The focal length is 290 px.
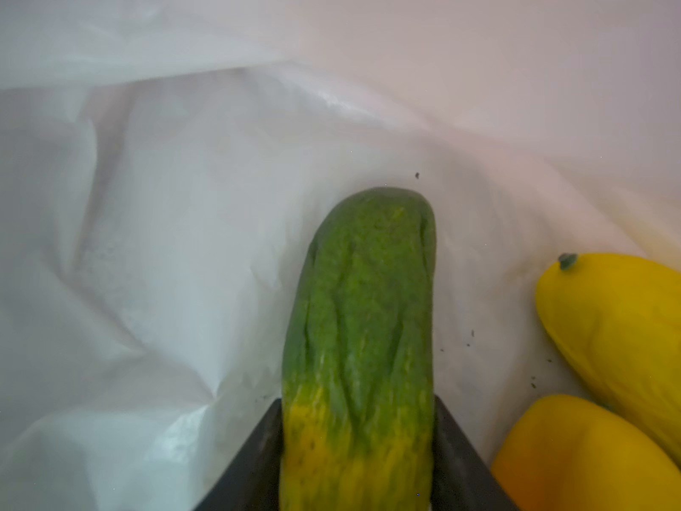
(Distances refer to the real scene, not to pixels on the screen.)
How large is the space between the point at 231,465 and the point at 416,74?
0.491 feet

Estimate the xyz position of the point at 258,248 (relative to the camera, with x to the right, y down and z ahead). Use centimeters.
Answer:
(-3.2, -0.3, 11.7)

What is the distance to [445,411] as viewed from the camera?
0.078 metres

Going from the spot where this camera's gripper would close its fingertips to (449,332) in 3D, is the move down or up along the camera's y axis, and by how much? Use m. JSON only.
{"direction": "up", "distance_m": 0.018}

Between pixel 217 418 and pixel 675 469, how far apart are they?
0.451ft

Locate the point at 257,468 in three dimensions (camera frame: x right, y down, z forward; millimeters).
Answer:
(-18, 42, 63)

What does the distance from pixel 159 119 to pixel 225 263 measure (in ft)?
0.203

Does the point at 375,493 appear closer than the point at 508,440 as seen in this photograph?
Yes

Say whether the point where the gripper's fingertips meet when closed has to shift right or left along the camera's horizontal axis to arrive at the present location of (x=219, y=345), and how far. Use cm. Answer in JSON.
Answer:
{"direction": "left", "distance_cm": 5.0}

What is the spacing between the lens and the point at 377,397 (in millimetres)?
68

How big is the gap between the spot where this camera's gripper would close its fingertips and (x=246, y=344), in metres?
0.046

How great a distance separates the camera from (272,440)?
0.236 feet

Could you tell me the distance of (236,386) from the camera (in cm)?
11.1

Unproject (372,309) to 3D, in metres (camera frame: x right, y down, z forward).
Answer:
(0.009, 0.013, 0.075)

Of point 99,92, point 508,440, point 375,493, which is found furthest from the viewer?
point 99,92

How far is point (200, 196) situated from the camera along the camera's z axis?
11.7 centimetres

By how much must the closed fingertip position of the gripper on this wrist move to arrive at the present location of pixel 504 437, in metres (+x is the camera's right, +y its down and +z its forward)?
(0.063, 0.021, 0.019)

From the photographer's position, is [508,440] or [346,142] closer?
[508,440]

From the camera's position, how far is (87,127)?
11.8cm

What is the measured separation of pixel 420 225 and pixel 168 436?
0.372 feet

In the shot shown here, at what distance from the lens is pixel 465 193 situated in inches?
4.90

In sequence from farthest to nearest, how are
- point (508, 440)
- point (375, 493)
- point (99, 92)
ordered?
point (99, 92)
point (508, 440)
point (375, 493)

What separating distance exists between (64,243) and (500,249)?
0.569 ft

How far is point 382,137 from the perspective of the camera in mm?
125

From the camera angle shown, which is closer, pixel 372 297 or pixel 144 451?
pixel 372 297

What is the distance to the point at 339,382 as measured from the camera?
6.9cm
